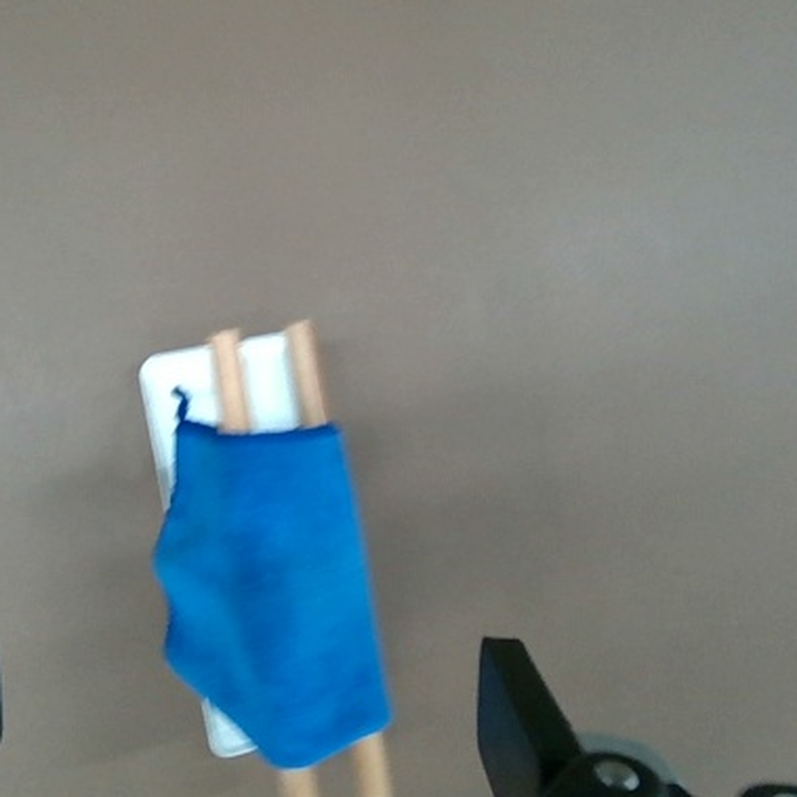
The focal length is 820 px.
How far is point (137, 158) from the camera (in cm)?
49.8
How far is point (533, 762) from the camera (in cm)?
11.5
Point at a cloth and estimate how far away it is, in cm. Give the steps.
Location: (257, 558)
Edges: (237, 435), (292, 765)
Span in the image = sqrt((292 - 237)**2 + (765 - 435)**2) = 335 px
True span ~ 15.0 cm
Distance = focal length * true span / span in the image = 820 * 15.0 / 335 = 36.7 cm
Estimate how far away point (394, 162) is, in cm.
52.9
